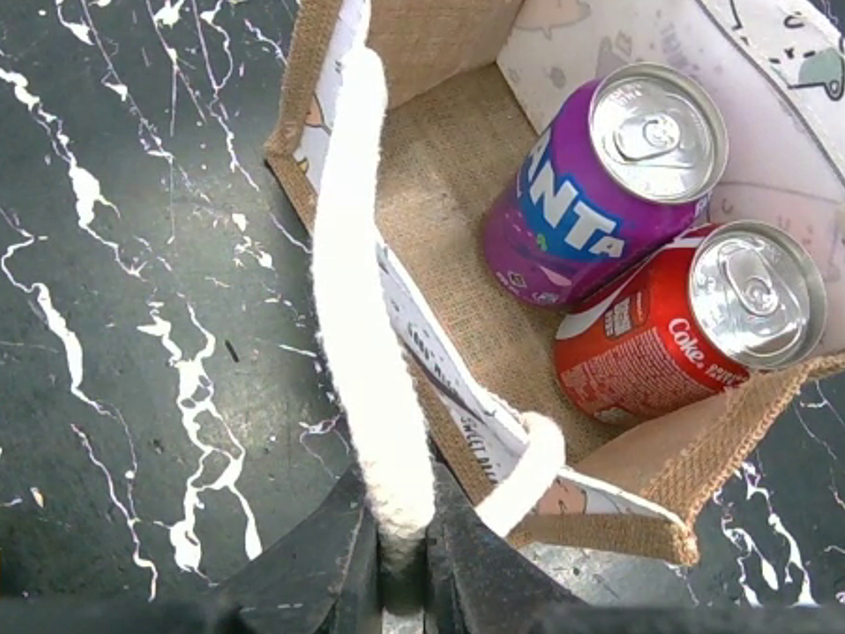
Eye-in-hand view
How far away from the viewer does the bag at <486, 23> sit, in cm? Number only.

31.8

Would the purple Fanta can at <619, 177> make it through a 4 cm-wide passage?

no

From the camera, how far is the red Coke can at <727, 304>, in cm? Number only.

24.7

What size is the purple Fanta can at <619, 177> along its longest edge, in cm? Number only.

11.9

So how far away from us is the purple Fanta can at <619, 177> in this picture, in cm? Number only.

24.7

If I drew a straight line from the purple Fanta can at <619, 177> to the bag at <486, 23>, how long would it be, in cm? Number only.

11.8

